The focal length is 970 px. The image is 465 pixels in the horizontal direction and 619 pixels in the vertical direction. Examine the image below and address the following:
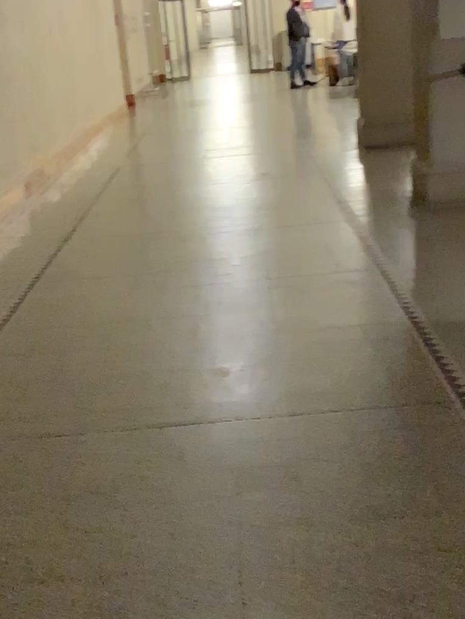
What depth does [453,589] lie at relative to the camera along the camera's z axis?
95.8 inches

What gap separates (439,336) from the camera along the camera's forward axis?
4230mm

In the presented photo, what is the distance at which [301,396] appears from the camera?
12.3 feet

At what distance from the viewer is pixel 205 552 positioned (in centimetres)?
270

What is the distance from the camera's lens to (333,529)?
2765 millimetres

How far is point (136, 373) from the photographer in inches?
163

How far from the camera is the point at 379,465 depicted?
3129 mm

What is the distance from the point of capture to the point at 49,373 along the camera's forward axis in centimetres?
423

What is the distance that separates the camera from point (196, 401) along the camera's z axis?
3799 millimetres
